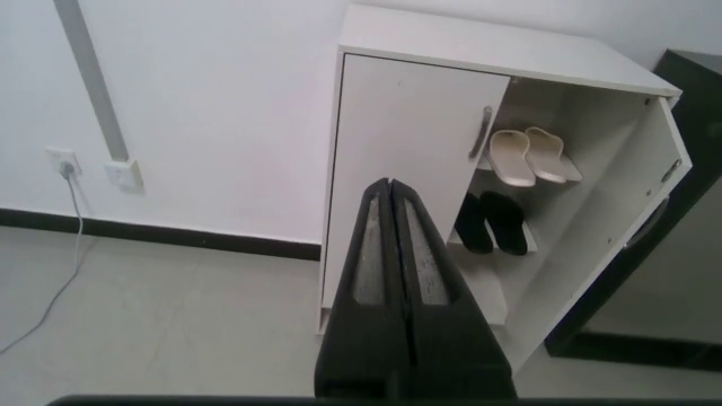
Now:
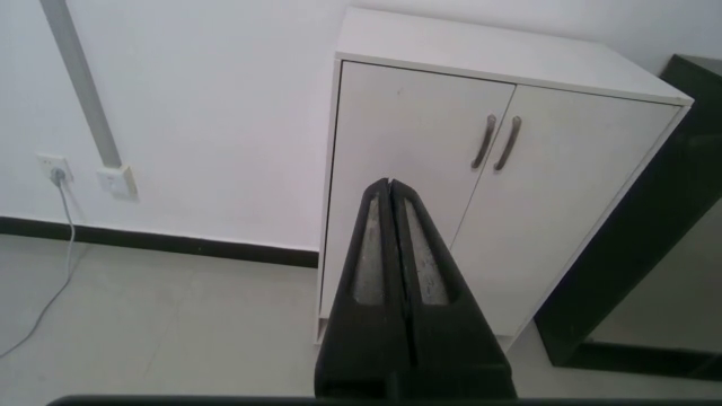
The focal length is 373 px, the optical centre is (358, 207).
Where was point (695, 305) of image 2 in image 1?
[688, 294]
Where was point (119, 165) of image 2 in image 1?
[126, 158]
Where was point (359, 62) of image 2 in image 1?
[361, 55]
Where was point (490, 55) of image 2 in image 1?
[486, 49]
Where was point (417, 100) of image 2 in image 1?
[417, 92]
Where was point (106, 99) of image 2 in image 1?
[114, 94]
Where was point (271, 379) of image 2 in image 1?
[274, 367]
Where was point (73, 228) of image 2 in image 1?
[82, 221]
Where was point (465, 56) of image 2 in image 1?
[462, 50]
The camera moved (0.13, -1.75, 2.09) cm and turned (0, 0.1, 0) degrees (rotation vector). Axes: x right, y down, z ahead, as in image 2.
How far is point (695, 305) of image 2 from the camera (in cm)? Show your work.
In image 1: (688, 294)
Lens distortion: small
Corrected for the turn = (688, 294) rotated by (0, -0.1, 0) degrees = (687, 294)
Disparity in y = 294 − 305 = -11 px
Pixels from centre = 294 − 207 = 87 px
Depth = (focal length × move down − pixels from centre × move ahead) / disparity = (373 × (-1.75) − 87 × 2.09) / (-11) = (-652.75 − 181.83) / (-11) = -834.58 / (-11) = 75.9 cm
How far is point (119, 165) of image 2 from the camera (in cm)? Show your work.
In image 1: (126, 158)
Lens distortion: small
Corrected for the turn = (126, 158) rotated by (0, -0.1, 0) degrees = (125, 158)
Disparity in y = 158 − 165 = -7 px, too small to triangulate
Depth ≈ 86.5 cm
